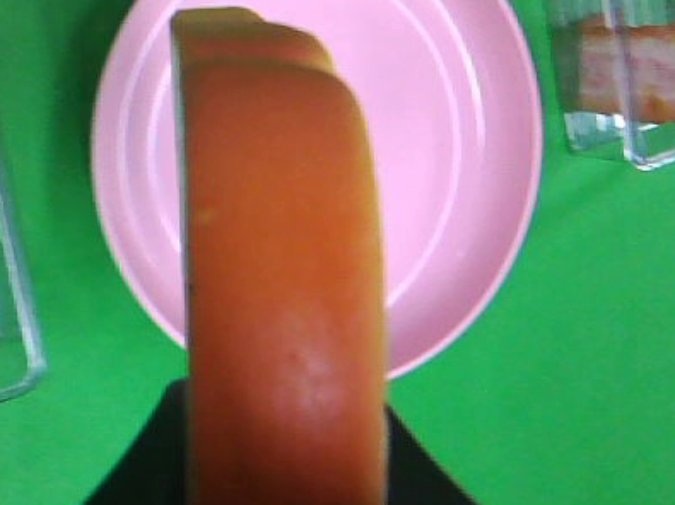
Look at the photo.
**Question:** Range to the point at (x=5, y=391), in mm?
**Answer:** Approximately 277 millimeters

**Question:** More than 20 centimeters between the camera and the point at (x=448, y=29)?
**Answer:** Yes

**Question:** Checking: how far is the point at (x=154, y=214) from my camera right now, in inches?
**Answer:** Approximately 13.1 inches

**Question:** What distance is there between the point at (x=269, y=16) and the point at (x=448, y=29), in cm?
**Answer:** Approximately 8.7 centimeters

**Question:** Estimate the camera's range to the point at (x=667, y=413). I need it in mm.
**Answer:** Approximately 508 millimeters

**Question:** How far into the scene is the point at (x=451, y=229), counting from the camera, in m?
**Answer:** Approximately 0.409 meters

